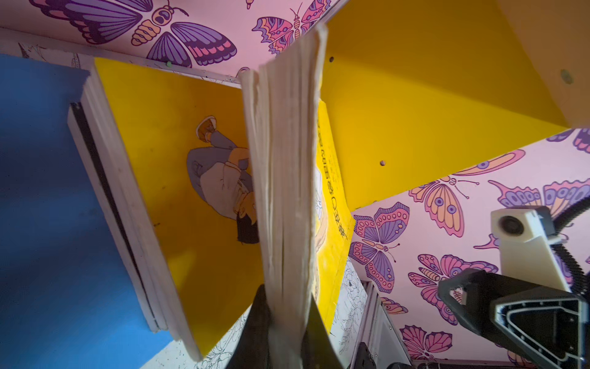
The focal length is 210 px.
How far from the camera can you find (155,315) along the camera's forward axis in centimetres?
12.4

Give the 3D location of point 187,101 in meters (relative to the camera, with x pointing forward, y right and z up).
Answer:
(0.132, -0.061, 0.046)

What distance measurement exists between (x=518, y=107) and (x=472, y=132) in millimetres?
31

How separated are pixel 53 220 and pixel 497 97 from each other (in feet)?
1.082

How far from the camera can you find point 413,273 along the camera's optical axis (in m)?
0.631

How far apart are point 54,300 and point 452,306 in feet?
1.102

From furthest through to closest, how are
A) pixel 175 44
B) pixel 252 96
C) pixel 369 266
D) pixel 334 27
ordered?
pixel 369 266 > pixel 175 44 > pixel 334 27 > pixel 252 96

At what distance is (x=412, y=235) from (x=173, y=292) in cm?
67.5

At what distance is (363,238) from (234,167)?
0.642 m

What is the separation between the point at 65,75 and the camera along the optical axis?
150 mm

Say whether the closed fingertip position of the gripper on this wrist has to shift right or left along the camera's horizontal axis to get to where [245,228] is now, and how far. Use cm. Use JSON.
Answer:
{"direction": "left", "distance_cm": 2.6}

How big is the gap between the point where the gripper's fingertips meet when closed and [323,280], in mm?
59

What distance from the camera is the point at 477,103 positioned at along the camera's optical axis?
0.595 ft

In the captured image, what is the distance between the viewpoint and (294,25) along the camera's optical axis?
1.802 ft

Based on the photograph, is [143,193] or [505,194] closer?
[143,193]

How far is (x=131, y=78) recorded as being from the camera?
0.106 metres

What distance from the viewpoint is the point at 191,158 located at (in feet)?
0.411

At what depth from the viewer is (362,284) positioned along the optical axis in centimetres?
71.5

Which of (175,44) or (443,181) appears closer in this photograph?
(175,44)

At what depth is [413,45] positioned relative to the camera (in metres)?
0.200

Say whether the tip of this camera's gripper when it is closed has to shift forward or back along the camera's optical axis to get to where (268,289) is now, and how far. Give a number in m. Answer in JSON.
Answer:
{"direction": "back", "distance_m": 0.028}

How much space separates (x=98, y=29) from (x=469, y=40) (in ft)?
1.583

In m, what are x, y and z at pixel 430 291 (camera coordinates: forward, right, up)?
(0.617, 0.440, -0.311)

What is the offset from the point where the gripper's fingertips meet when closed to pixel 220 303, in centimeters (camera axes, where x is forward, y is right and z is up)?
(2.4, -3.5, -1.4)

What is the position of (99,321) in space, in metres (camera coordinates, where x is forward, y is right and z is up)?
(0.118, -0.105, -0.076)

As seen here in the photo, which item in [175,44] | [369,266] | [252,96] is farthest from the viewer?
[369,266]

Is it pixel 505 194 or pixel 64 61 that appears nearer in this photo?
pixel 64 61
